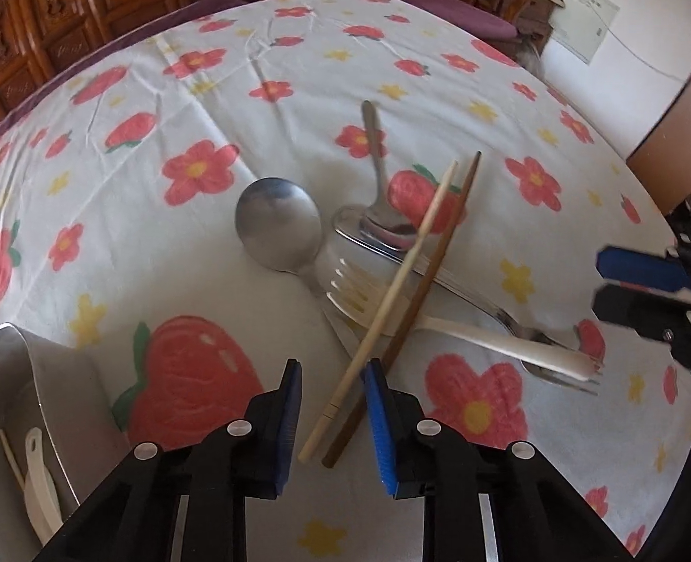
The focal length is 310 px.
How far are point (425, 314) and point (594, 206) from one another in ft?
0.676

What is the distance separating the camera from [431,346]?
145mm

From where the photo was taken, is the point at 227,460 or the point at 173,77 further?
the point at 173,77

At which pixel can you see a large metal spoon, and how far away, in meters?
[278,223], 0.148 meters

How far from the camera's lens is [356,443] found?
124 millimetres

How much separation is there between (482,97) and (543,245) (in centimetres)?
16.7

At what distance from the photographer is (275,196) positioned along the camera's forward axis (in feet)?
0.488

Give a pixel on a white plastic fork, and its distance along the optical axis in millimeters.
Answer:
(436, 326), 145 millimeters

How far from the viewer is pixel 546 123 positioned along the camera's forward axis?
246 mm

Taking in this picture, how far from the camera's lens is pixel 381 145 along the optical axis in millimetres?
196

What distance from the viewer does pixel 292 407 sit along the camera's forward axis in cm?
9.4

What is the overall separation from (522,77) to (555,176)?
0.193 meters

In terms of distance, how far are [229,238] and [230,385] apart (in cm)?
7.6

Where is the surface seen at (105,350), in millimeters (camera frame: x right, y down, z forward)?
(-126, 36, 126)

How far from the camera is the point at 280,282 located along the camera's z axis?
151 mm

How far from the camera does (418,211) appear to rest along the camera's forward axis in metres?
0.176

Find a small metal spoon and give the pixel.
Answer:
(378, 173)

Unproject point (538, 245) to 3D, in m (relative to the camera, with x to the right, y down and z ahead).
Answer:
(0.127, -0.024, 0.177)

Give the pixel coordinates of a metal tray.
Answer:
(55, 402)

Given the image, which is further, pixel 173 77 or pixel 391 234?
pixel 173 77

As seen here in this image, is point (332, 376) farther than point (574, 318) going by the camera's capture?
No
